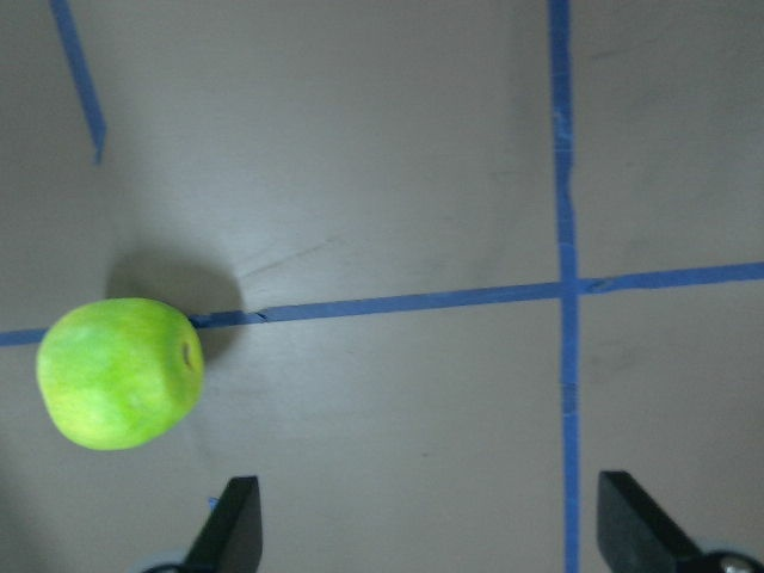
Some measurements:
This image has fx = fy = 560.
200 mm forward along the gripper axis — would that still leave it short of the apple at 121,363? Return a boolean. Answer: false
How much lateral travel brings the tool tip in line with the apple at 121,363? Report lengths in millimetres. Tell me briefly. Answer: The off-center distance of the apple at 121,363 from the gripper centerline is 145 mm left.
